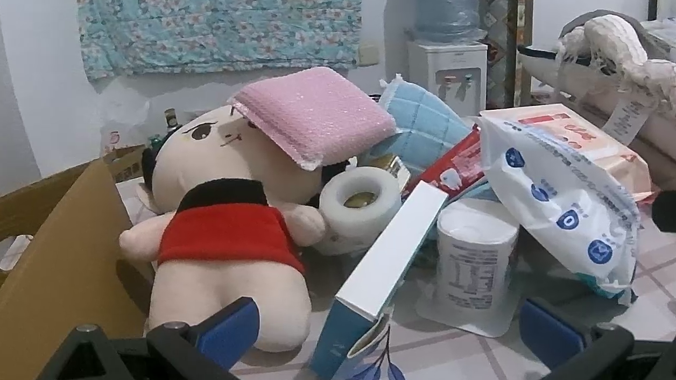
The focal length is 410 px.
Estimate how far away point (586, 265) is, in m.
0.191
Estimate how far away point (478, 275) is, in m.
0.210
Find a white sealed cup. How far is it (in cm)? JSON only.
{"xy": [475, 266], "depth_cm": 20.8}
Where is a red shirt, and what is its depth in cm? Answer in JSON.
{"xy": [227, 233], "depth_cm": 21.6}
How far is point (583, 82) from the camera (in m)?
0.433
